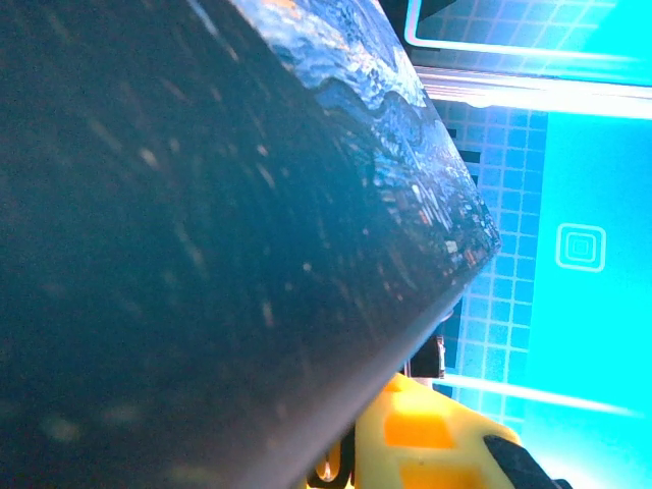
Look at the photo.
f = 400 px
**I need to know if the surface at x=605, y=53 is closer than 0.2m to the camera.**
no

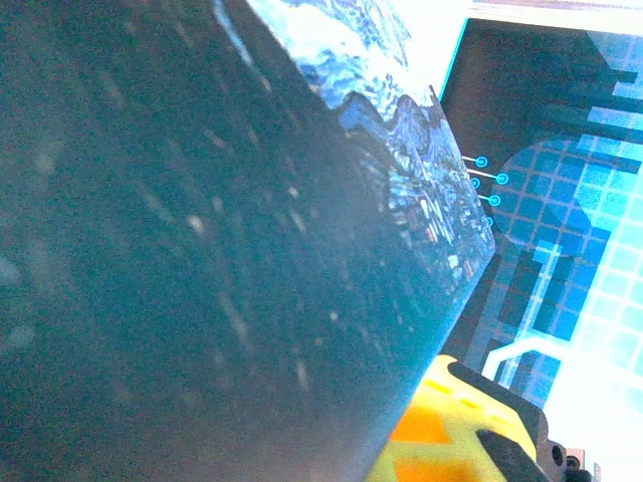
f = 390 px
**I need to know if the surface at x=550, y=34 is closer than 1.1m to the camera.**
yes

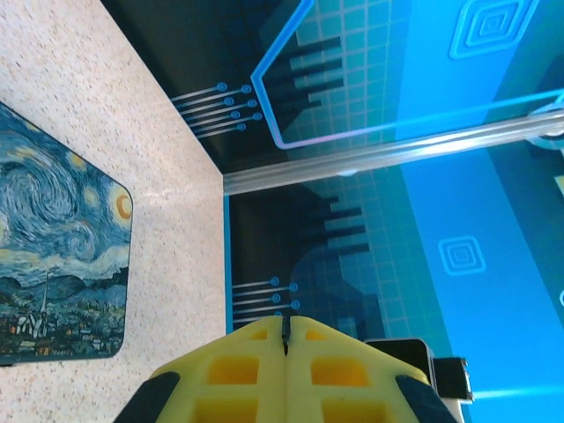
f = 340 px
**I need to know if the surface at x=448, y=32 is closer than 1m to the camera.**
yes

